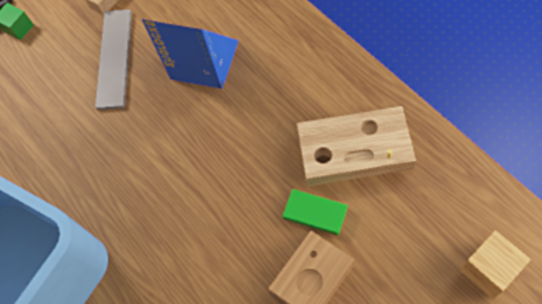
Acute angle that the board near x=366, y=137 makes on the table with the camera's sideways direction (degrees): 7 deg
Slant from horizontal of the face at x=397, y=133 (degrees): 0 deg
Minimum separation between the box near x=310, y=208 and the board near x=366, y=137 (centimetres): 1 centimetre
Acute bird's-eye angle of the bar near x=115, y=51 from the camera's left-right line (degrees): 88 deg
